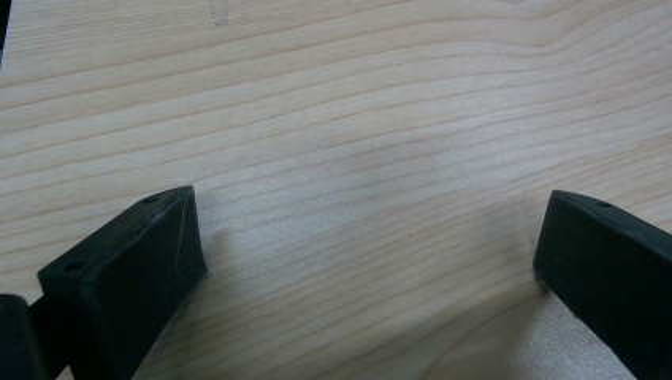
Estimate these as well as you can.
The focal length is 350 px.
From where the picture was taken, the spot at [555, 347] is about 9.0 centimeters away.
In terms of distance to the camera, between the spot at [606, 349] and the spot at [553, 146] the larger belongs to the spot at [553, 146].
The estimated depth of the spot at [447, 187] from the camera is 10.8 centimeters.
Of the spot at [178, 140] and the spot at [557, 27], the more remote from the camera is the spot at [557, 27].
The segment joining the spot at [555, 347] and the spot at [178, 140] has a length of 12.7 centimeters.
